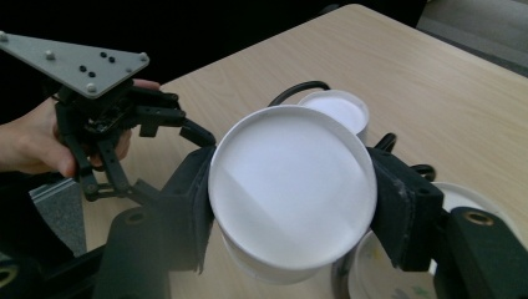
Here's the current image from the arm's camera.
- the paper cup at (292, 177) est. width (mm): 50
- estimated depth of the paper cup at (292, 177) (mm): 83
